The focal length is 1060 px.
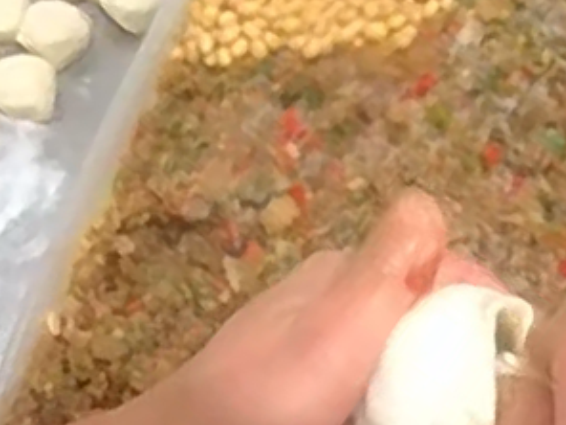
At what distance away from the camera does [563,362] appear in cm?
24.4

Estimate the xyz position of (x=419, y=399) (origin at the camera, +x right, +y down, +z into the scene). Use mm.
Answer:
(35, 48, 276)

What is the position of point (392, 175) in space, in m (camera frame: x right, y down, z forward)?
(0.048, -0.016, 0.467)

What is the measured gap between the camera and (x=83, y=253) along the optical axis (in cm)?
46.8

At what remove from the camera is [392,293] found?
28.4cm

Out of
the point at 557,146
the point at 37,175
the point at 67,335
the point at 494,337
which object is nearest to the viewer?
the point at 494,337

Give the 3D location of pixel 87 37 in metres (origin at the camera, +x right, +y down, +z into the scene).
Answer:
(-0.120, -0.107, 0.642)

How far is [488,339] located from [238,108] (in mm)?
248

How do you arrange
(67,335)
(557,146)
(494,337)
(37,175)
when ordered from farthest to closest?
(37,175)
(557,146)
(67,335)
(494,337)

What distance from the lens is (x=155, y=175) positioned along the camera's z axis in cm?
48.4

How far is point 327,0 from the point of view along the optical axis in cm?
51.2

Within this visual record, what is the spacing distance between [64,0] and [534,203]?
1.077 ft

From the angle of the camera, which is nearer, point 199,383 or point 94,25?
point 199,383

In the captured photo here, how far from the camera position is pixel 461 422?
274 millimetres

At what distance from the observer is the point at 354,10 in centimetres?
51.0

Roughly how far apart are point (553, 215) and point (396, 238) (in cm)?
22.3

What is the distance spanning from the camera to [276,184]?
469 millimetres

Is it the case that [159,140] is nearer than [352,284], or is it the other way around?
[352,284]

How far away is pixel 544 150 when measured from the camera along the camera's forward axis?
19.70 inches

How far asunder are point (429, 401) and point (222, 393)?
0.05 metres

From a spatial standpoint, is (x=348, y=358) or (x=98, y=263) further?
(x=98, y=263)

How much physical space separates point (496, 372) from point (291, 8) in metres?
0.27

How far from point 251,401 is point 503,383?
2.58 inches
